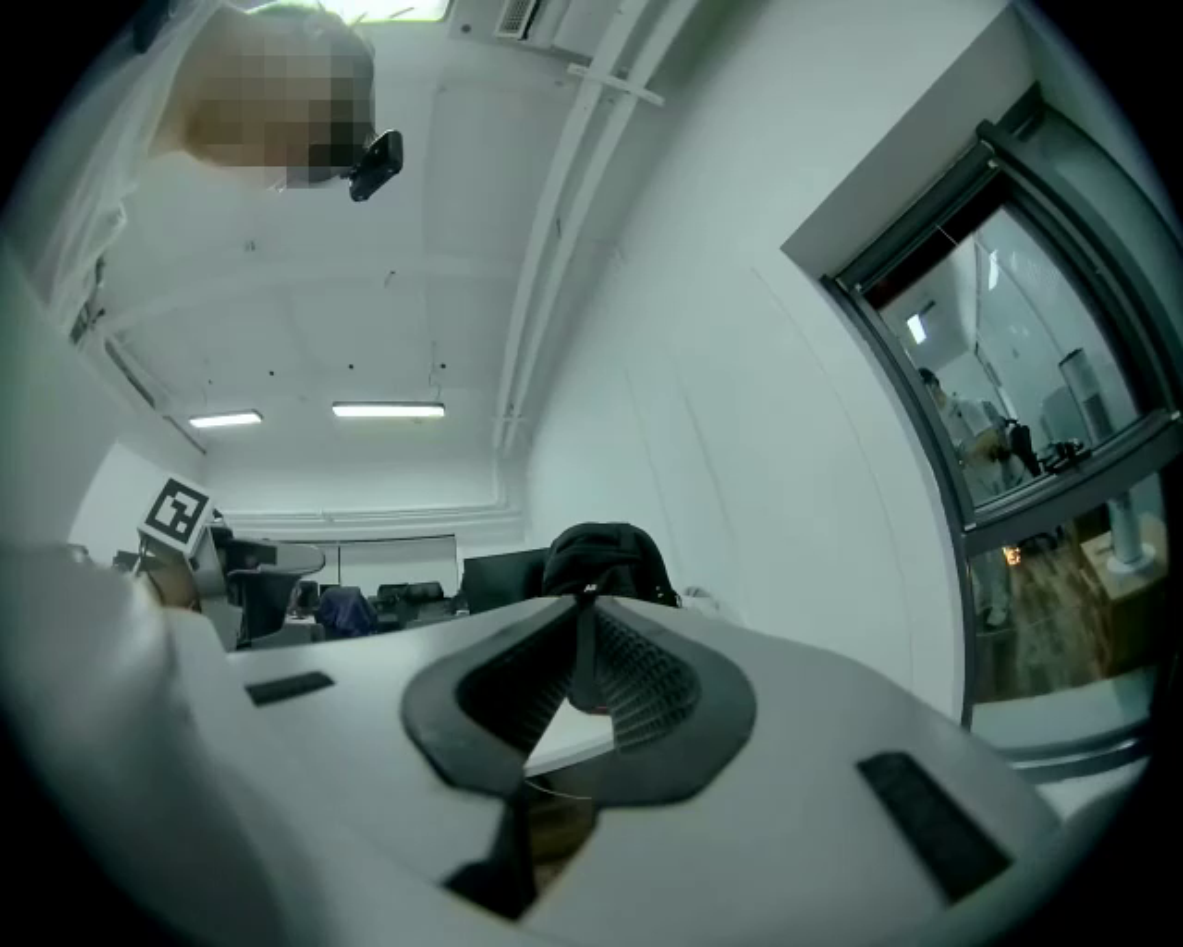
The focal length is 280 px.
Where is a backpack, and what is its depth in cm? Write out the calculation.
Location: (614, 557)
Edge pixels: (548, 556), (664, 566)
Apparent span = √((664 - 548)² + (566 - 556)²) = 116 px
True span ≈ 28.3 cm
Distance = focal length · true span / apparent span = 280 · 28.3 / 116 = 68.3 cm
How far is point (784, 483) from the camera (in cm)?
68.0
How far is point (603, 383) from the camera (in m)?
1.66
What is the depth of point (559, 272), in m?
1.54
